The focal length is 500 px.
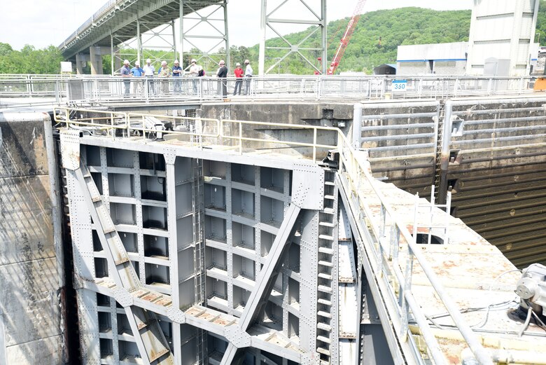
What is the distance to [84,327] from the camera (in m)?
12.9

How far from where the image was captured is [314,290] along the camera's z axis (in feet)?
30.7

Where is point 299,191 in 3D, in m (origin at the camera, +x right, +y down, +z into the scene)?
(0.49, 0.17, 9.18)

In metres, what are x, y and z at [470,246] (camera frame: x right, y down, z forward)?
(2.62, 0.84, 6.64)

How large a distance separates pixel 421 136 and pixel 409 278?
39.1ft

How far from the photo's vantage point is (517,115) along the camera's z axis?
56.6 feet

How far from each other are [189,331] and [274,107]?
7.12 metres

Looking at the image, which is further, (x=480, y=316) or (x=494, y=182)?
(x=494, y=182)

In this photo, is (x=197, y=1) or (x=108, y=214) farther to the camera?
(x=197, y=1)

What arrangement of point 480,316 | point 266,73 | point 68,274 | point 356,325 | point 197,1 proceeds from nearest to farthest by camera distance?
1. point 480,316
2. point 356,325
3. point 68,274
4. point 266,73
5. point 197,1

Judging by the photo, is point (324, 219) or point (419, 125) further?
point (419, 125)

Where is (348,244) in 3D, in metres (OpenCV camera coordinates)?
(1.37, 1.12, 9.11)

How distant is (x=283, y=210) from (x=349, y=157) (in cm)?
240

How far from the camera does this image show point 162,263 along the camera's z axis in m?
11.7

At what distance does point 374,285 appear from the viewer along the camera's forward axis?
5.82 m

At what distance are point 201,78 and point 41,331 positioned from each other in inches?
360

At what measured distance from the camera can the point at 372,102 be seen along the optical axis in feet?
47.5

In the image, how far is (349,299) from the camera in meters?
9.09

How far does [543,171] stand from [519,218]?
6.47ft

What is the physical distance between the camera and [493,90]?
818 inches

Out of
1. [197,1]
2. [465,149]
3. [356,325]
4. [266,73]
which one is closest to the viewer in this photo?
[356,325]

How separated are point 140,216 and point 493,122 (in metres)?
11.9

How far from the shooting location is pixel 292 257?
1008 centimetres
